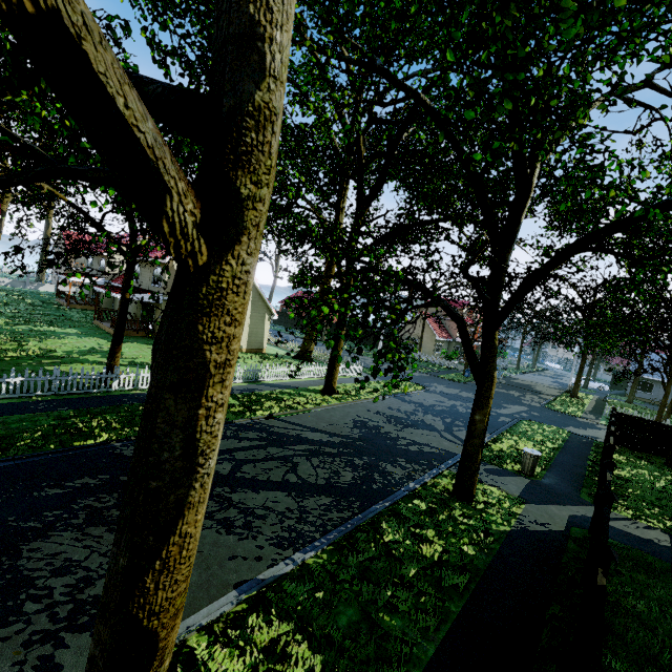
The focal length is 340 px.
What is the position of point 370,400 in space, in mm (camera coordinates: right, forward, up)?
(2134, 21016, -4039)

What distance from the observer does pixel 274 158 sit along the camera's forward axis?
2.29 meters

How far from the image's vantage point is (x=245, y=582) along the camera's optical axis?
636 cm

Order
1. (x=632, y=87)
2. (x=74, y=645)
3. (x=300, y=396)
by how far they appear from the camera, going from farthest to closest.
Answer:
(x=300, y=396)
(x=632, y=87)
(x=74, y=645)

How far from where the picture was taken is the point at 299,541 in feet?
25.2

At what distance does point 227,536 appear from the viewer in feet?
24.3

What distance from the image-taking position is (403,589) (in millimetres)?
6719

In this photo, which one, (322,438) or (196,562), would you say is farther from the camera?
(322,438)

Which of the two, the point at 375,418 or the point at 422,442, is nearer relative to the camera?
the point at 422,442

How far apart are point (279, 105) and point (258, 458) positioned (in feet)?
35.2

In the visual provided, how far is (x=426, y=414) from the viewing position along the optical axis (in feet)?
66.0

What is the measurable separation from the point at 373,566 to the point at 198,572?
3506 mm

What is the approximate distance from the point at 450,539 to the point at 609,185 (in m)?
8.36

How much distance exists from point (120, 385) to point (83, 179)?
1378 cm

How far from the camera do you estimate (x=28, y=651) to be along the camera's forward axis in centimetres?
461

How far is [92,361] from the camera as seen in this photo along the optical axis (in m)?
17.8

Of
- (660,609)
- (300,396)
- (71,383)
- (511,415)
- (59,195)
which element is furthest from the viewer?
(511,415)

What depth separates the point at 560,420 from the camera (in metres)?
25.0

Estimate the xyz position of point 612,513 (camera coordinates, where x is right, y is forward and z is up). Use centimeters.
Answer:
(935, 1136, -602)

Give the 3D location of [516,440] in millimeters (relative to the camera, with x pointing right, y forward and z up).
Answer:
(9555, 17828, -5543)

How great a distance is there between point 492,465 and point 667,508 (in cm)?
584

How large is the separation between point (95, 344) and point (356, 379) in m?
21.5
